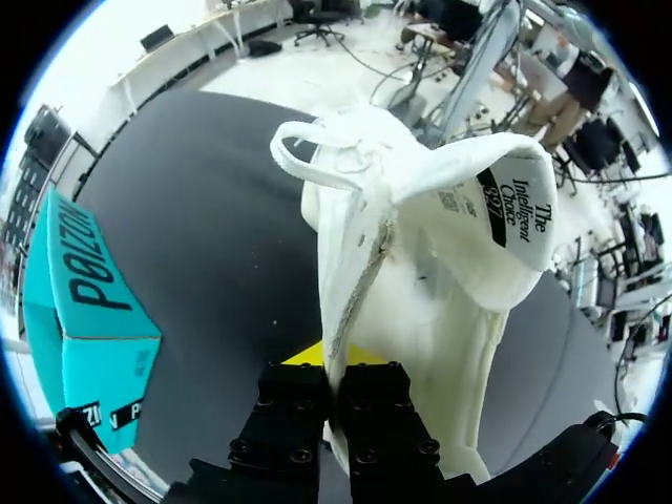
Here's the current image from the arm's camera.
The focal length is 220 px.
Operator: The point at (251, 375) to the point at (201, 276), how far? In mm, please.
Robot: Around 132 mm, point to point.
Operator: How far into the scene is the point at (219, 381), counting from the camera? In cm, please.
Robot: 20.5 cm from the camera.
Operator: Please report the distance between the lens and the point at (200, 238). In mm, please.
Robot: Estimated at 249 mm.
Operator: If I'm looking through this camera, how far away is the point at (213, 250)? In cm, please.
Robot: It's roughly 24.6 cm from the lens.
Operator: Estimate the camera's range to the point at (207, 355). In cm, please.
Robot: Close to 21.3 cm.
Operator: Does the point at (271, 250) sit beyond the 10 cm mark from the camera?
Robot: yes
